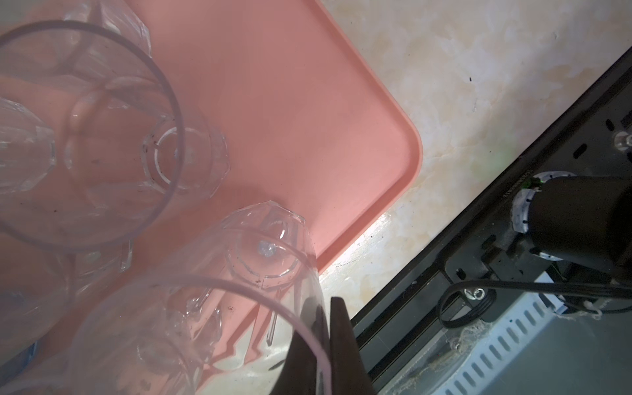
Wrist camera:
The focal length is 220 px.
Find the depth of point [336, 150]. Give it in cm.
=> 18.3 centimetres
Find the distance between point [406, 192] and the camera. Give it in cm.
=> 19.3 centimetres
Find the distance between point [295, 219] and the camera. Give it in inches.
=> 7.2 inches
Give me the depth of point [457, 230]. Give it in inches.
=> 7.8 inches
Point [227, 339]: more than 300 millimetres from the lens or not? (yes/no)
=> no
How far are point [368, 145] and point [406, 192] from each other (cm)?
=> 5.2 centimetres
